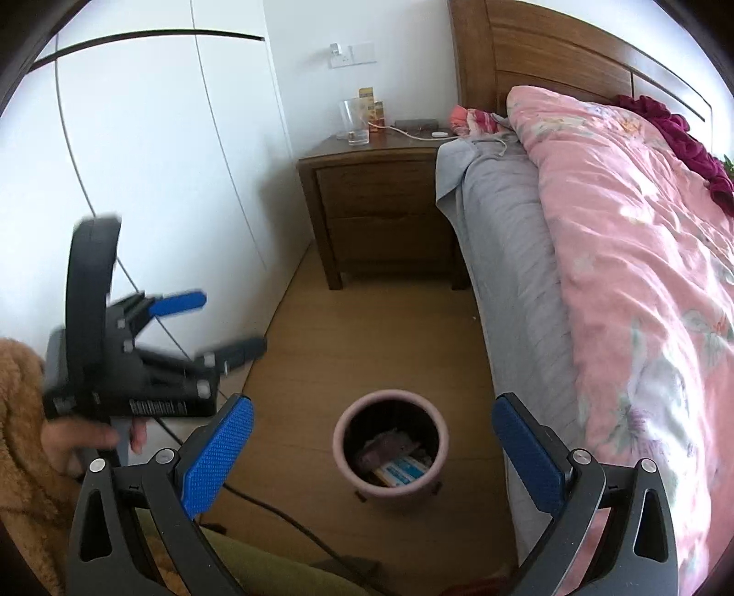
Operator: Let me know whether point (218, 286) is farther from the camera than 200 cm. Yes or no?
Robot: no
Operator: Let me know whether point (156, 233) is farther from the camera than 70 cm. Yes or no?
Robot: no
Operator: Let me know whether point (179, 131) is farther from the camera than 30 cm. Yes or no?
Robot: yes
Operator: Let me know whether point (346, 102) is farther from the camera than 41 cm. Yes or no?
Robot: yes
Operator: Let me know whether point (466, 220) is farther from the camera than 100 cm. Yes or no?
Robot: no
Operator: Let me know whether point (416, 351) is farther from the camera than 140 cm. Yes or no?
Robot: no
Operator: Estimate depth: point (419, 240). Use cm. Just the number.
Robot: 83.7
